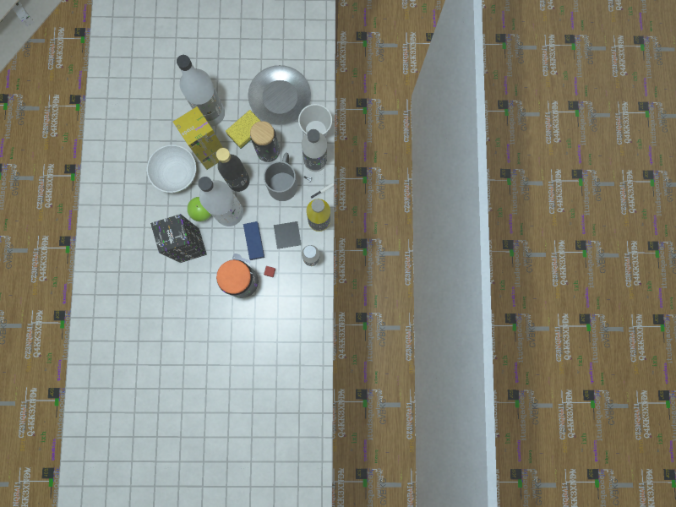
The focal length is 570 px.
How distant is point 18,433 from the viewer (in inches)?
88.52

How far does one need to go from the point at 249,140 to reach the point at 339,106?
1002 mm

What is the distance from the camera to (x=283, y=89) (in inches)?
61.59

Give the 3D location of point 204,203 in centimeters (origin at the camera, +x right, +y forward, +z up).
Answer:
(-30.9, 131.6, 11.6)

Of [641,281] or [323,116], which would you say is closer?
[323,116]

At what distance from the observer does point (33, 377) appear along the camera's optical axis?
2279mm

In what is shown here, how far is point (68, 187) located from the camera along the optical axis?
238.7 cm

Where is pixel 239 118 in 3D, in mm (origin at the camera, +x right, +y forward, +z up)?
(-264, 1527, 361)

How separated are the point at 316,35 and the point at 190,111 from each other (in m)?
0.472

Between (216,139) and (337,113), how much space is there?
1140 millimetres

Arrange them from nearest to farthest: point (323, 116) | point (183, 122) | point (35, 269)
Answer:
point (183, 122), point (323, 116), point (35, 269)

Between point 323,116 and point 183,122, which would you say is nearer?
point 183,122

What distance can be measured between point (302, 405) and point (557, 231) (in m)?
1.464

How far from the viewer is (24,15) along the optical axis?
2.436 meters

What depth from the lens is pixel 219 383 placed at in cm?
145.8

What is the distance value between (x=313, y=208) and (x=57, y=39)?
1827 millimetres

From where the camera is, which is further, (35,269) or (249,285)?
(35,269)

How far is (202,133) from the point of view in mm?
1334

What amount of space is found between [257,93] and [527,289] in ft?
4.646

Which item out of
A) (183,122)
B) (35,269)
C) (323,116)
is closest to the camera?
(183,122)

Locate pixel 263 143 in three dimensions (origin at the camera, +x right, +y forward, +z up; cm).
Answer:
(-18.3, 139.2, 26.9)

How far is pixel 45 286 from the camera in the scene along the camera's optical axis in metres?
2.329

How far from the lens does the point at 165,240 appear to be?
130.9 centimetres
